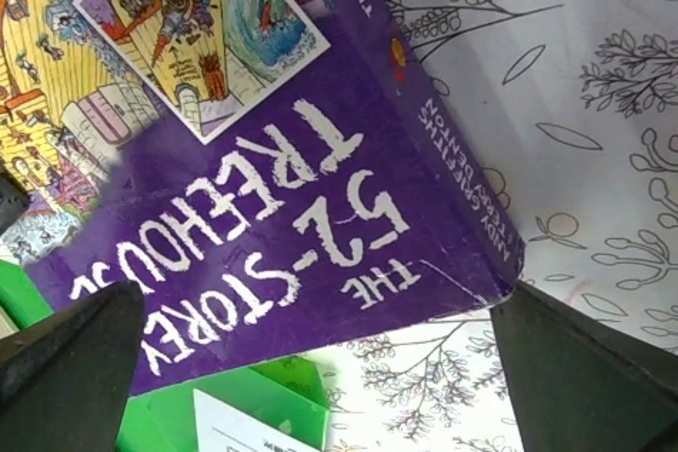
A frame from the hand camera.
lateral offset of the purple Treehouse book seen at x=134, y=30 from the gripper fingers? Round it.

left: 4 cm

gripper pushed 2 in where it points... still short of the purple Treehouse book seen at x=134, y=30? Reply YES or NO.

NO

